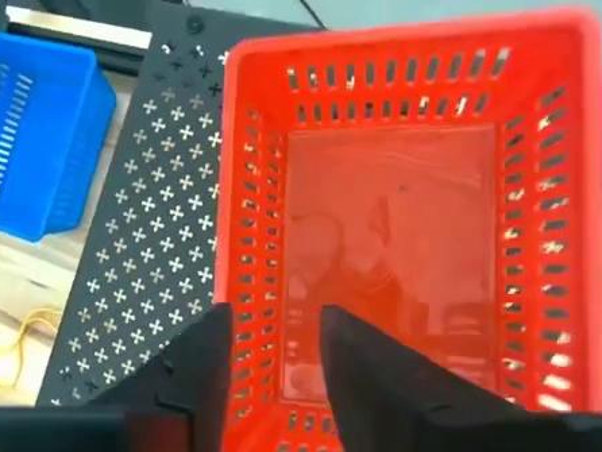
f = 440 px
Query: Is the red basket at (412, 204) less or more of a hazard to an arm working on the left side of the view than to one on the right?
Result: less
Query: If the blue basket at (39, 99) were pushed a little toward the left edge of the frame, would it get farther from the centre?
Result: yes
